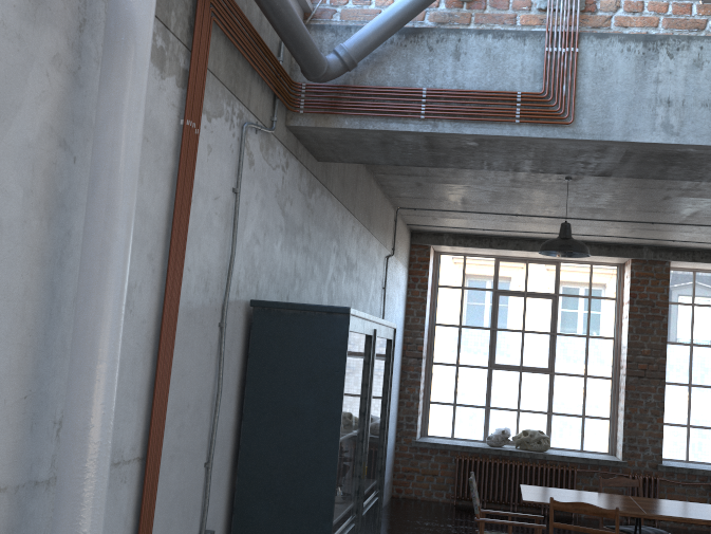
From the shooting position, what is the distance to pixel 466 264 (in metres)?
14.7

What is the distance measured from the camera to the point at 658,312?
13.5m

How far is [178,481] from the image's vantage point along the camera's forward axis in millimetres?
4355

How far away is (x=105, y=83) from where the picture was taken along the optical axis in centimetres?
287

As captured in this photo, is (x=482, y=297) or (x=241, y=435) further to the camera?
(x=482, y=297)

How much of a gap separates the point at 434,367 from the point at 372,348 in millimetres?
8548

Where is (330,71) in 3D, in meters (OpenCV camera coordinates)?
(-0.15, -1.17, 5.56)

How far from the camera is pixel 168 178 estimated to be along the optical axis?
3.94 metres

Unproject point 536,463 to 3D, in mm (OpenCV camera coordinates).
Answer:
(2582, 2804, 13512)

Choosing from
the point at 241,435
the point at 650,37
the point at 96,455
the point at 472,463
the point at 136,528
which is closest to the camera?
the point at 96,455

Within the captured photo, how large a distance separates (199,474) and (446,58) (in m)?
2.87

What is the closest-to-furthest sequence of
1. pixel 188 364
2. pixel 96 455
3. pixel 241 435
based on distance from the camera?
pixel 96 455 < pixel 188 364 < pixel 241 435

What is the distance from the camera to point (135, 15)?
289cm

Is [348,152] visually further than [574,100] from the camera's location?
Yes

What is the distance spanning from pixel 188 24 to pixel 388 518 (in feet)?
29.6

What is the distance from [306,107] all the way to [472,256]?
917 cm

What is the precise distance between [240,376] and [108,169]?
260cm

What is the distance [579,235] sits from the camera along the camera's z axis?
12909 mm

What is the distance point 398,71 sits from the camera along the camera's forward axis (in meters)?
5.78

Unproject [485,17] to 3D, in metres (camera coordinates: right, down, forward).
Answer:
(0.82, -1.57, 5.84)

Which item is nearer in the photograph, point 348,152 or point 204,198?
point 204,198

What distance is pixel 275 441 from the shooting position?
513cm

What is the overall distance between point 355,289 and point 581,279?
20.8 ft
